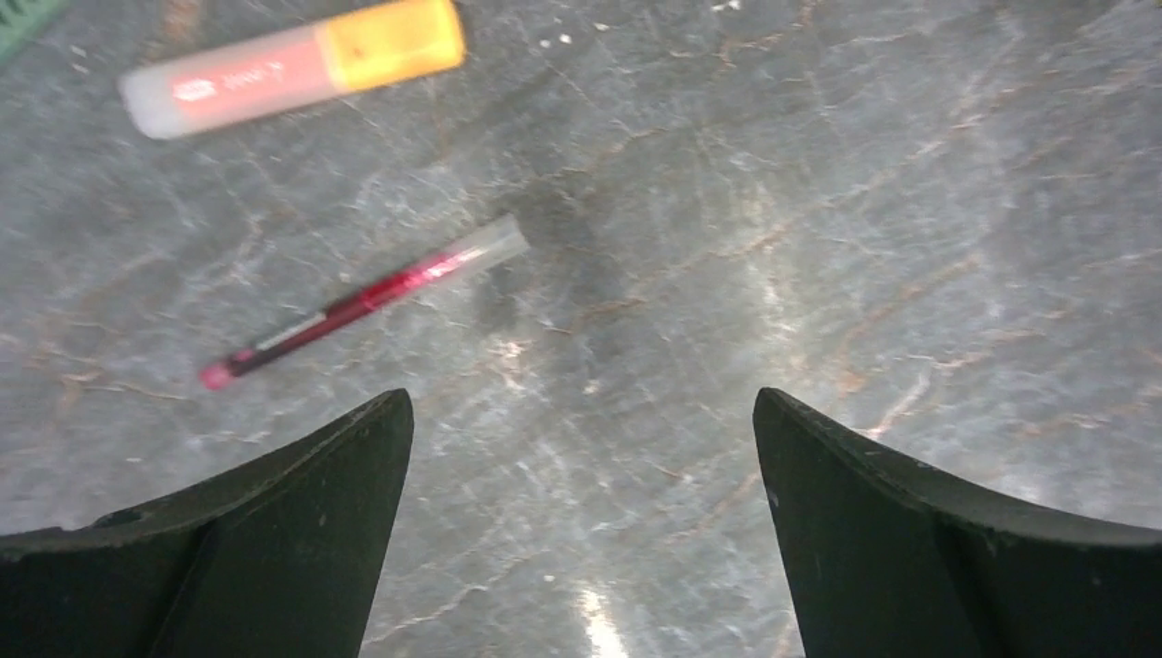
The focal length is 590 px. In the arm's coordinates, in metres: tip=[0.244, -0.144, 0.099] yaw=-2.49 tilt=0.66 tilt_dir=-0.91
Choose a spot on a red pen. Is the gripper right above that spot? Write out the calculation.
Red pen: pixel (362, 300)
Spot straight below the gripper: (584, 327)
Offset right in the image ~ -0.087 m
Offset up in the image ~ 0.012 m
Image right, in the arm's axes = (cos(yaw), sin(yaw)) = (cos(-2.49), sin(-2.49)) = (-0.795, -0.606)
Image up, in the arm's axes = (-sin(yaw), cos(yaw)) = (0.606, -0.795)
Move = offset right * image right + offset up * image up = -0.087 * (-0.795, -0.606) + 0.012 * (0.606, -0.795) = (0.076, 0.043) m
Goal = tip + move = (0.244, -0.144) + (0.076, 0.043) = (0.320, -0.101) m
Distance to move = sqrt(0.076**2 + 0.043**2) = 0.087 m
Lined up (within 0.02 m)? 0.087 >= 0.02, so no
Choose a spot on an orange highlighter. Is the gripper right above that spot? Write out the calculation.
Orange highlighter: pixel (295, 66)
Spot straight below the gripper: (584, 327)
Offset right in the image ~ -0.095 m
Offset up in the image ~ 0.094 m
Image right, in the arm's axes = (cos(yaw), sin(yaw)) = (cos(-2.49), sin(-2.49)) = (-0.795, -0.606)
Image up, in the arm's axes = (-sin(yaw), cos(yaw)) = (0.606, -0.795)
Move = offset right * image right + offset up * image up = -0.095 * (-0.795, -0.606) + 0.094 * (0.606, -0.795) = (0.132, -0.017) m
Goal = tip + move = (0.244, -0.144) + (0.132, -0.017) = (0.376, -0.161) m
Distance to move = sqrt(0.132**2 + (-0.017)**2) = 0.133 m
Lined up (within 0.02 m)? 0.133 >= 0.02, so no
